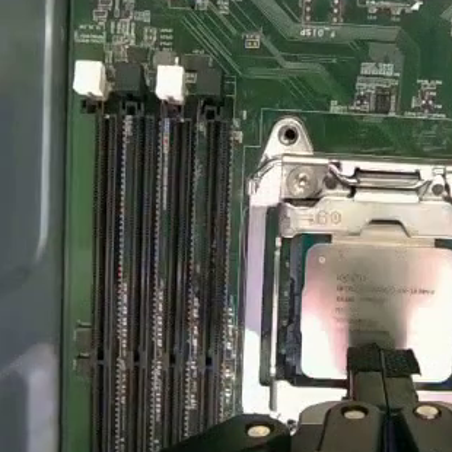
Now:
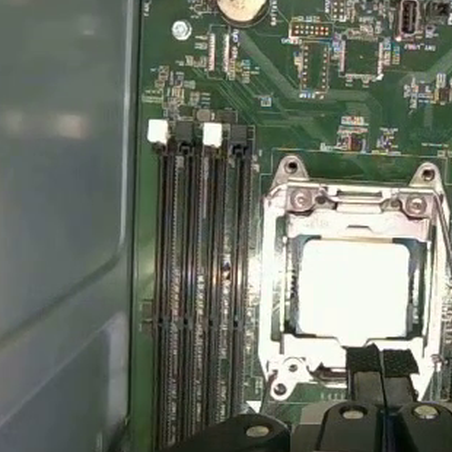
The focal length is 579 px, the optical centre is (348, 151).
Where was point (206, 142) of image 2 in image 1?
[161, 94]
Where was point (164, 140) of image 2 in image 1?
[98, 92]
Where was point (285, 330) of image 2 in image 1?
[278, 373]
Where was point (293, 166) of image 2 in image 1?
[292, 135]
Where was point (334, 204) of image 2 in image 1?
[350, 190]
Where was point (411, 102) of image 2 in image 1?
out of view
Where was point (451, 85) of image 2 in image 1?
out of view
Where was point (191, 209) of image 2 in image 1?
[145, 195]
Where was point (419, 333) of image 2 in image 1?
out of view
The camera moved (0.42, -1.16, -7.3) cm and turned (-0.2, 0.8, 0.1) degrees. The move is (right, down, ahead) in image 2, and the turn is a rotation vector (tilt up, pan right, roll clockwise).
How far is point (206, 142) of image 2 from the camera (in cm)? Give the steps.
Same point in image 1: (161, 94)
Lens distortion: small
Corrected for the turn = (161, 94) rotated by (0.2, -0.8, -0.1) degrees = (152, 92)
Disparity in x = 152 - 206 = -54 px
Pixels from centre = 152 - 348 = -196 px
Depth = (focal length * move right - pixels from centre * move ahead) / disparity = (579 * 0.42 - (-196) * (-7.3)) / (-54) = (243.18 - 1430.8) / (-54) = -1187.62 / (-54) = 22.0 cm
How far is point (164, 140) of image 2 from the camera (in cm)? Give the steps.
Same point in image 1: (98, 92)
Lens distortion: small
Corrected for the turn = (98, 92) rotated by (0.2, -0.8, -0.1) degrees = (88, 90)
Disparity in x = 88 - 164 = -76 px
Pixels from centre = 88 - 348 = -260 px
Depth = (focal length * move right - pixels from centre * move ahead) / disparity = (579 * 0.42 - (-260) * (-7.3)) / (-76) = (243.18 - 1898) / (-76) = -1654.82 / (-76) = 21.8 cm
